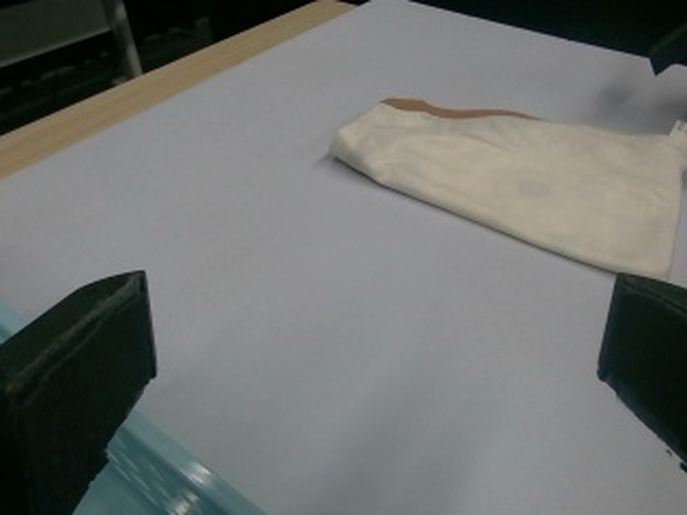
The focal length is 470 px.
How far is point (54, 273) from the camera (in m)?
0.272
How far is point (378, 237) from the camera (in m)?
0.297
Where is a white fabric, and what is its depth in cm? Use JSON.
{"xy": [574, 187], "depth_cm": 32.9}
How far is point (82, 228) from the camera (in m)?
0.300
